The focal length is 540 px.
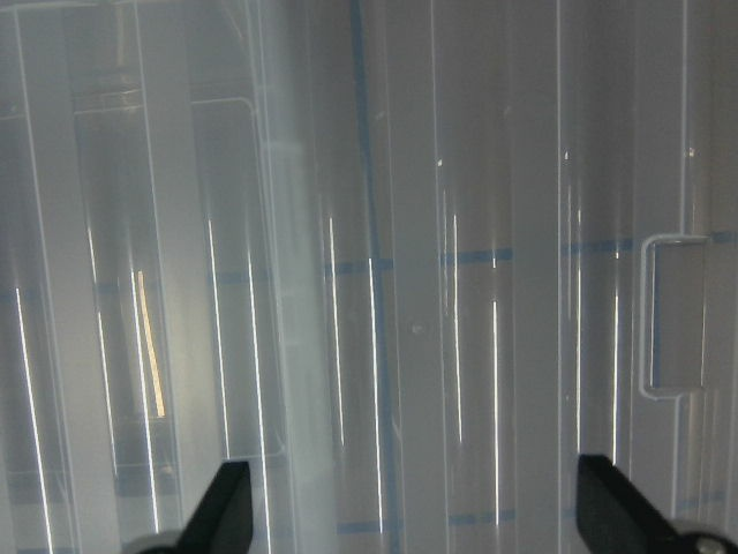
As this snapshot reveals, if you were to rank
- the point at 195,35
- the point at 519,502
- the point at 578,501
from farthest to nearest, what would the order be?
the point at 519,502 > the point at 195,35 > the point at 578,501

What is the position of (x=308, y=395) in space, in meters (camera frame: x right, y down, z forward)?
(-0.056, 0.105, 0.477)

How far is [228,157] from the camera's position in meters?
0.451

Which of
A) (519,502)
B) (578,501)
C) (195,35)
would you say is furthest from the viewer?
(519,502)

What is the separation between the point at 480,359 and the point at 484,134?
0.194 metres

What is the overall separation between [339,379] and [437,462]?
11.8 centimetres

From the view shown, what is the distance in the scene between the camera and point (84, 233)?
45.8 cm

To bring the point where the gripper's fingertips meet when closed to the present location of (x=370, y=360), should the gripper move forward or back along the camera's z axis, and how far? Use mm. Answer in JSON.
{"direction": "forward", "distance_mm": 313}

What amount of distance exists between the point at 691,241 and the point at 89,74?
527 millimetres

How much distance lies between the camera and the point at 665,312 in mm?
469

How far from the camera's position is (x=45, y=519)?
48.9 cm

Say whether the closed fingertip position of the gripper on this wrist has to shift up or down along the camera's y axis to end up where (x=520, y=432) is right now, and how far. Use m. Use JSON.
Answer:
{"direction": "down", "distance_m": 0.082}

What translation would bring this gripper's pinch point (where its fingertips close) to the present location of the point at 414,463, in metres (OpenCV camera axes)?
(0.027, 0.111, 0.326)

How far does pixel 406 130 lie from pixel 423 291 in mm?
137

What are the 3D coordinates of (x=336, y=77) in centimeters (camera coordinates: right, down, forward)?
(-2.9, -16.4, 44.3)

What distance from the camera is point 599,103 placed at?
1.466 ft

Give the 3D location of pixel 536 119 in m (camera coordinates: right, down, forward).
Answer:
(0.138, -0.132, 0.448)

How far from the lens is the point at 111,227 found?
0.457 meters

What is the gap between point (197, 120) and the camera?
0.447m

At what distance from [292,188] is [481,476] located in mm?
307

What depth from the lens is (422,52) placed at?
441 mm

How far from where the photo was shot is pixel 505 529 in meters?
0.495

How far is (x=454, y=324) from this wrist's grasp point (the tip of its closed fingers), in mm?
316

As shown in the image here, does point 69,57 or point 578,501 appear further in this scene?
point 69,57

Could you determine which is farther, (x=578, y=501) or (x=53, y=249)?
(x=53, y=249)

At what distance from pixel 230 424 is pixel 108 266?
173 millimetres
